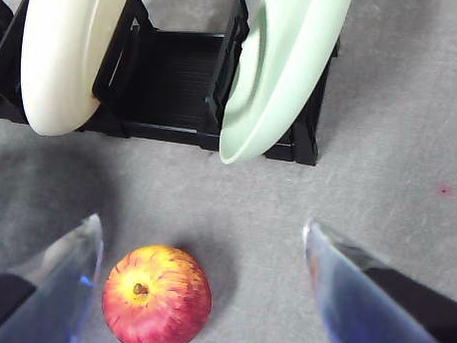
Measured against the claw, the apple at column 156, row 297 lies left.
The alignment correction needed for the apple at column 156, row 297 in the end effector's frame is 0.031 m left and 0.127 m down.
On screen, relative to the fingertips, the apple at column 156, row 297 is lower.
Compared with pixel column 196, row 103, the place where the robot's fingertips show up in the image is lower.
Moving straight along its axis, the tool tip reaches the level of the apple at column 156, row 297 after 0.123 m.
